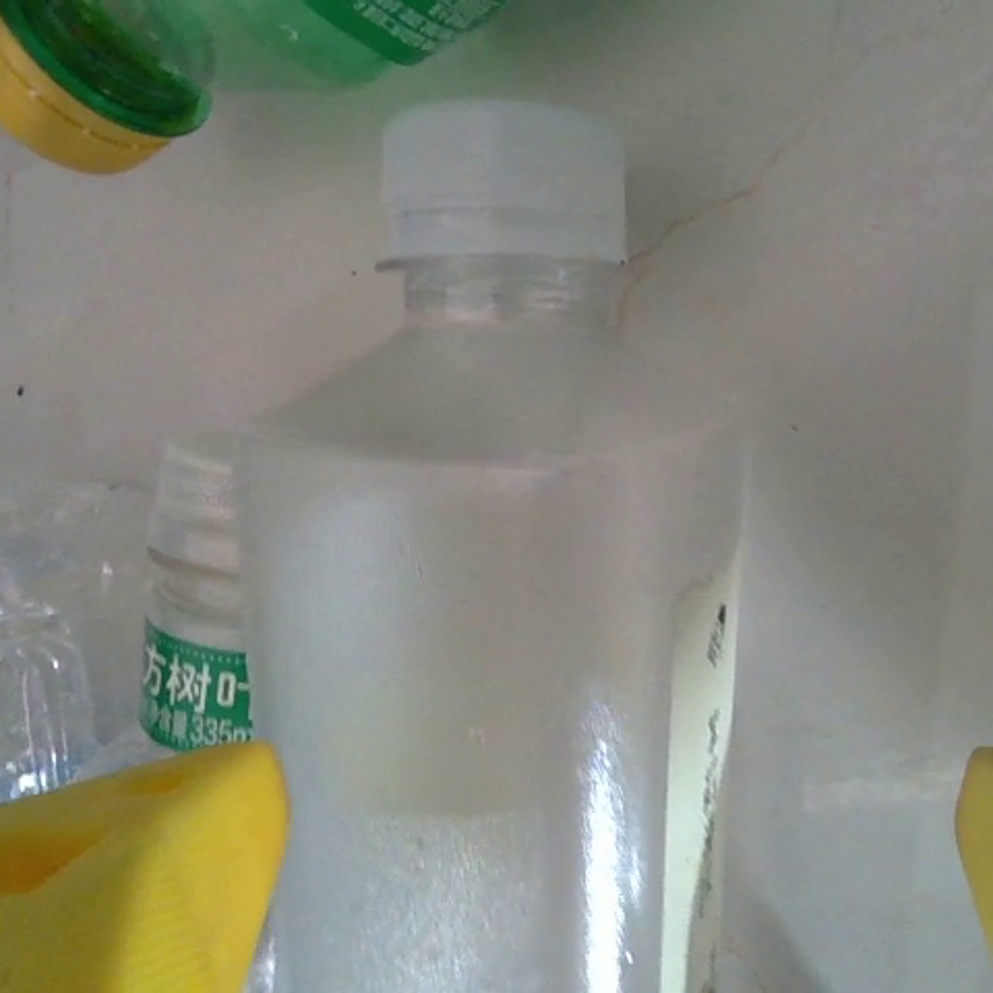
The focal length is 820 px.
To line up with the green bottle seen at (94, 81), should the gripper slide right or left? Left
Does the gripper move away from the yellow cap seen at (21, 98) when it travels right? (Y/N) Y
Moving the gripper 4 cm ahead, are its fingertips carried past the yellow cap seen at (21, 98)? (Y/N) N
